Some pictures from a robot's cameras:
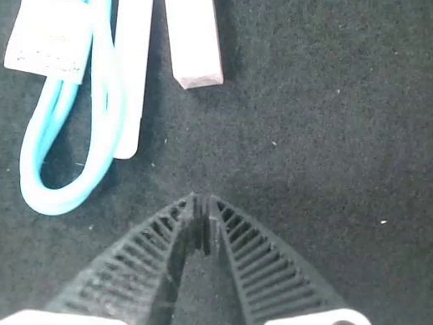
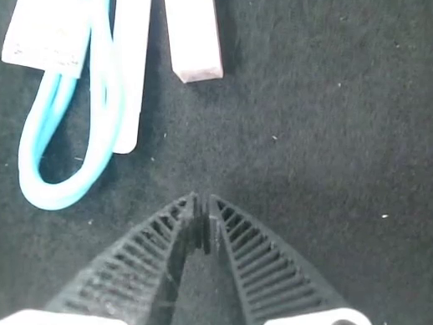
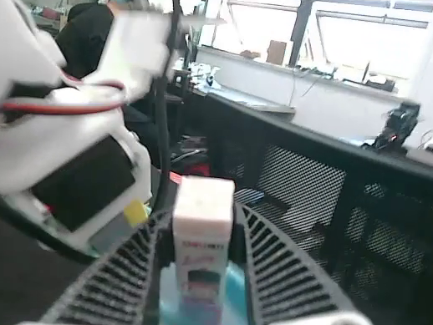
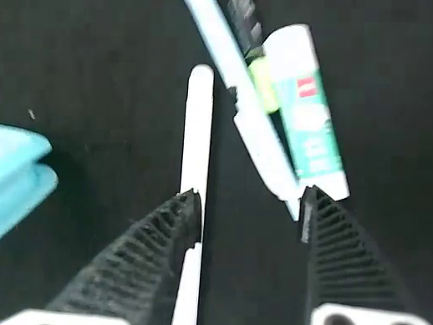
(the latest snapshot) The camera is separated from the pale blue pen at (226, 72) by 17.9 cm.
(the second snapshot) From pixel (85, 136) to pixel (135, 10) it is 5.2 cm.
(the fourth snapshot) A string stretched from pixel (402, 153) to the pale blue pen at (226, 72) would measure 9.0 cm.
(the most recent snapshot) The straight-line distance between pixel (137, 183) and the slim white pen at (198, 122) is 4.2 cm.
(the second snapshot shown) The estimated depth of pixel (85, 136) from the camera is 14.8 cm.
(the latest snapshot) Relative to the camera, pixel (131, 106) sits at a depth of 18.5 cm.
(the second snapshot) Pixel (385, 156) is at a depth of 13.7 cm.
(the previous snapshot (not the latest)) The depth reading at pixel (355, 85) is 240.5 cm.
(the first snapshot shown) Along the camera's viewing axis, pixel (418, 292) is 13.6 cm out.
